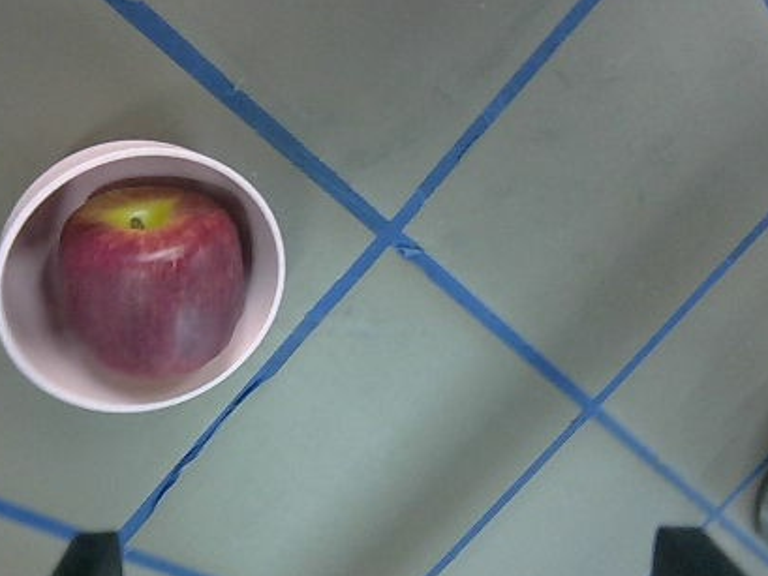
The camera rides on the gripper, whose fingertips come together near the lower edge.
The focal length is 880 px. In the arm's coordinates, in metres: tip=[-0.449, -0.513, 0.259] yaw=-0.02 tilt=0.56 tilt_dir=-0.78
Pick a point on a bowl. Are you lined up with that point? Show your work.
Bowl: pixel (51, 359)
Where the gripper would land: (89, 114)
Offset right in the picture ≈ -0.039 m
Offset up in the picture ≈ -0.088 m
Picture right, in the arm's axes = (cos(yaw), sin(yaw)) = (cos(-0.02), sin(-0.02)) = (1.000, -0.020)
Picture up, in the arm's axes = (-sin(yaw), cos(yaw)) = (0.020, 1.000)
Move = offset right × picture right + offset up × picture up = -0.039 × (1.000, -0.020) + (-0.088) × (0.020, 1.000) = (-0.041, -0.087) m
Target = tip + move = (-0.449, -0.513) + (-0.041, -0.087) = (-0.490, -0.600) m
Length of the move = √((-0.041)² + (-0.087)²) = 0.096 m
Lined up (within 0.02 m)? 0.096 ≥ 0.02, so no
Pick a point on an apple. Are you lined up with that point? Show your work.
Apple: pixel (151, 265)
Where the gripper would land: (89, 114)
Offset right in the picture ≈ 0.004 m
Offset up in the picture ≈ -0.041 m
Picture right, in the arm's axes = (cos(yaw), sin(yaw)) = (cos(-0.02), sin(-0.02)) = (1.000, -0.020)
Picture up, in the arm's axes = (-sin(yaw), cos(yaw)) = (0.020, 1.000)
Move = offset right × picture right + offset up × picture up = 0.004 × (1.000, -0.020) + (-0.041) × (0.020, 1.000) = (0.003, -0.041) m
Target = tip + move = (-0.449, -0.513) + (0.003, -0.041) = (-0.446, -0.554) m
Length of the move = √(0.003² + (-0.041)²) = 0.041 m
Lined up (within 0.02 m)? 0.041 ≥ 0.02, so no
